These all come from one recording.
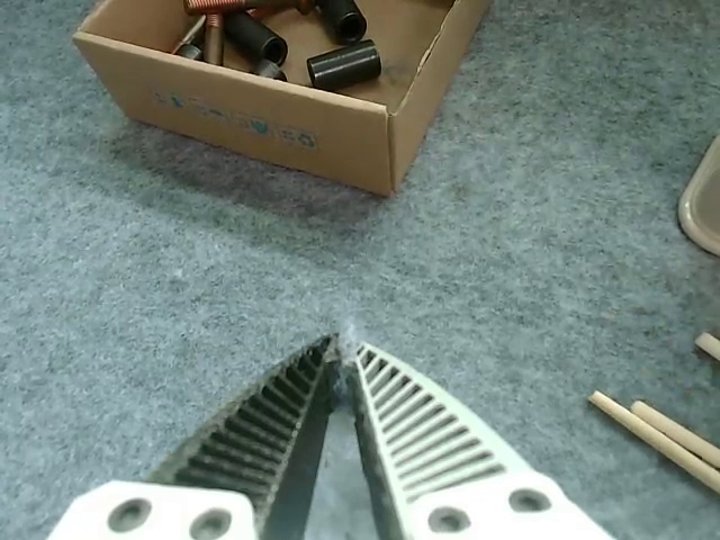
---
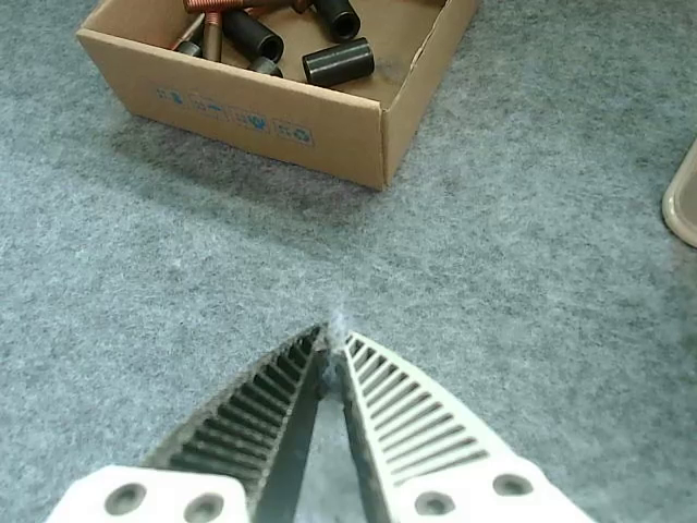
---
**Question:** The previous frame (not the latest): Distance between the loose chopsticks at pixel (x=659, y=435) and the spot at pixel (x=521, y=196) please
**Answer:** 4 inches

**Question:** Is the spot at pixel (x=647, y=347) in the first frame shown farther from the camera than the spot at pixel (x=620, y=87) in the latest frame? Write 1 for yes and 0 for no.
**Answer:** 0

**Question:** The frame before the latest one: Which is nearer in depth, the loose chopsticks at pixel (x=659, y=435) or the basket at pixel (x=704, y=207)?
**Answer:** the loose chopsticks

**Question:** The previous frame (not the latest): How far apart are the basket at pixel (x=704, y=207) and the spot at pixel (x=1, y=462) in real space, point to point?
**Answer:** 11 inches

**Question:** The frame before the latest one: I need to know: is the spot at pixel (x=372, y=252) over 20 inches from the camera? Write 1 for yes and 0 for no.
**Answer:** 0

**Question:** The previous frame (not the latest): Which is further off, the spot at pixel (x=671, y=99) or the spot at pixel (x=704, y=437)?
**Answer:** the spot at pixel (x=671, y=99)

